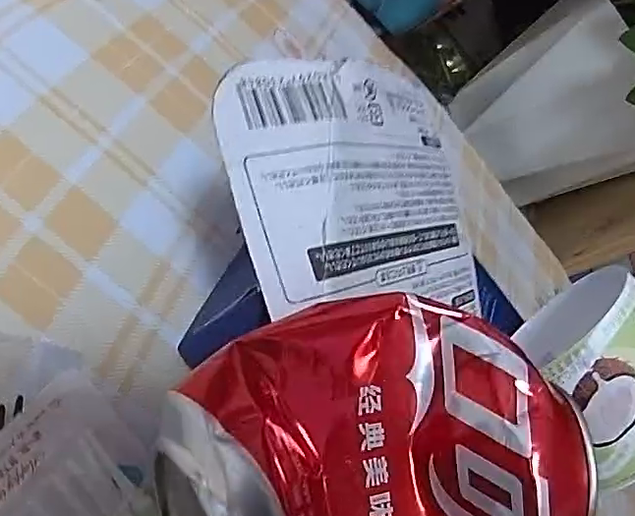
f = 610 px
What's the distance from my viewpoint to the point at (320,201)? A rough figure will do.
The depth is 6 in.

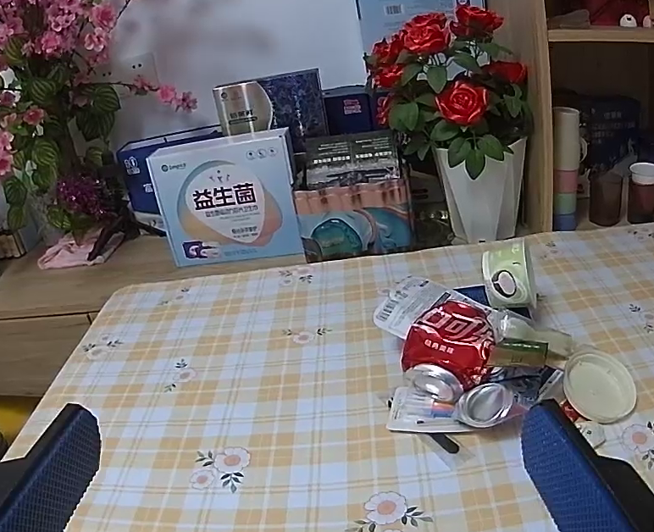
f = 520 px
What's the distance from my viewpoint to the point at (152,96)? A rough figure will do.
The depth is 46 in.

